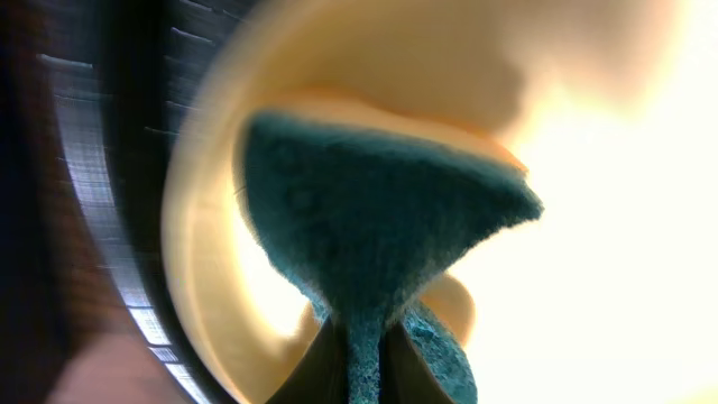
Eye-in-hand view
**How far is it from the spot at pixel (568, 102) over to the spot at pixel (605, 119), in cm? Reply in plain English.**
The spot at pixel (605, 119) lies at a distance from the spot at pixel (568, 102) of about 1.2 centimetres.

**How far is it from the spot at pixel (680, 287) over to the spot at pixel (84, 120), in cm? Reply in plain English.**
The spot at pixel (84, 120) lies at a distance from the spot at pixel (680, 287) of about 18.7 centimetres.

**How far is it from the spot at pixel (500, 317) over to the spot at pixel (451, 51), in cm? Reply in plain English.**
The spot at pixel (451, 51) lies at a distance from the spot at pixel (500, 317) of about 8.5 centimetres.

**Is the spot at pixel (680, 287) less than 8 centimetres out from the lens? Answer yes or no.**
No.

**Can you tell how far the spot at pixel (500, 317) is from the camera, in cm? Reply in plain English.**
The camera is separated from the spot at pixel (500, 317) by 12.0 centimetres.

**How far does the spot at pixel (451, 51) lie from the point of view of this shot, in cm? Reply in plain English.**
Relative to the camera, the spot at pixel (451, 51) sits at a depth of 8.1 centimetres.

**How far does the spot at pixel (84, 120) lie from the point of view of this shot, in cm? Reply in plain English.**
In camera coordinates, the spot at pixel (84, 120) has a depth of 9.5 centimetres.

